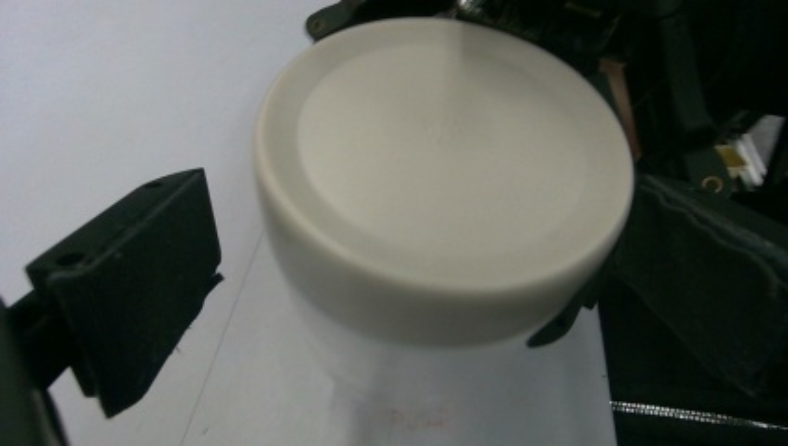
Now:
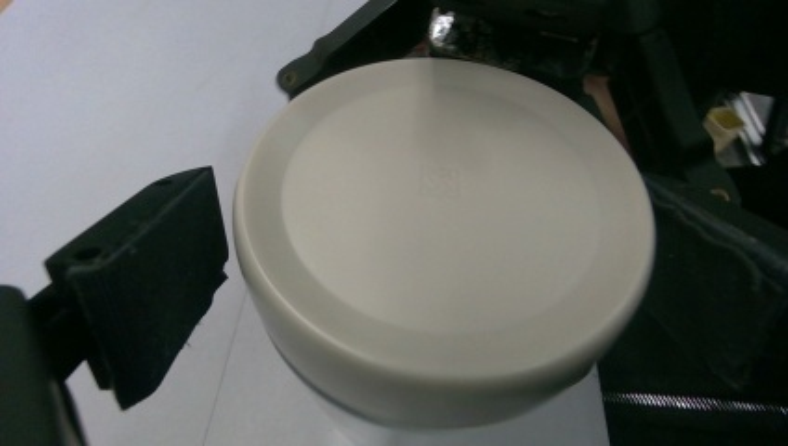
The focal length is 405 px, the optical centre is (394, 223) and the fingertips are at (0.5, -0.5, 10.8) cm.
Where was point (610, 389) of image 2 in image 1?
[620, 399]
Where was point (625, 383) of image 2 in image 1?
[635, 395]
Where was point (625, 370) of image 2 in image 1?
[635, 381]
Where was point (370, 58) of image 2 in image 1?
[399, 13]
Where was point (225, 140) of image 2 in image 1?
[237, 121]
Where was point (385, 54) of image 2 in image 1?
[413, 12]
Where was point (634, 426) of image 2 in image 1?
[640, 436]
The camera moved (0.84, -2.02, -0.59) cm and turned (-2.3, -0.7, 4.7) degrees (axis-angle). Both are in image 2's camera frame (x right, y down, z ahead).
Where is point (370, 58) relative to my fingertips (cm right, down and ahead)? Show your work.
In image 1: (399, 13)
Lens distortion: small
With the camera's turn undone = (399, 13) rotated by (2.3, 0.7, -4.7) degrees = (386, -8)
Parallax in y = -8 - 58 = -66 px
Pixels from centre = -8 - 223 = -231 px
Depth = (focal length · move down - pixels from centre · move ahead) / parallax = (405 · (-2.02) - (-231) · (-0.59)) / (-66) = (-818.1 - 136.29) / (-66) = -954.39 / (-66) = 14.5 cm
Right of the camera = (x - centre x) · depth / focal length = (370 - 394) · 14.5 / 405 = -0.9 cm
Down from the camera = (y - centre y) · depth / focal length = (58 - 223) · 14.5 / 405 = -5.9 cm
Offset = (right, down, depth) - fingertips = (-0.9, -5.9, 14.5) - (0.5, -0.5, 10.8) = (-1.4, -5.4, 3.7) cm
Would the fingertips close on that exact spot? no
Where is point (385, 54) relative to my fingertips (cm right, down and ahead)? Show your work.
In image 1: (413, 12)
Lens distortion: small
With the camera's turn undone = (413, 12) rotated by (2.3, 0.7, -4.7) degrees = (400, -10)
Parallax in y = -10 - 54 = -64 px
Pixels from centre = -10 - 223 = -233 px
Depth = (focal length · move down - pixels from centre · move ahead) / parallax = (405 · (-2.02) - (-233) · (-0.59)) / (-64) = (-818.1 - 137.47) / (-64) = -955.57 / (-64) = 14.9 cm
Right of the camera = (x - centre x) · depth / focal length = (385 - 394) · 14.9 / 405 = -0.3 cm
Down from the camera = (y - centre y) · depth / focal length = (54 - 223) · 14.9 / 405 = -6.2 cm
Offset = (right, down, depth) - fingertips = (-0.3, -6.2, 14.9) - (0.5, -0.5, 10.8) = (-0.8, -5.7, 4.1) cm
Would the fingertips close on that exact spot? no
